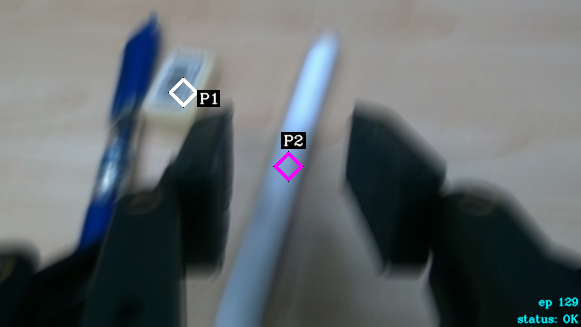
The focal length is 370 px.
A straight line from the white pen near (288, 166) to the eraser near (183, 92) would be 5 cm long.
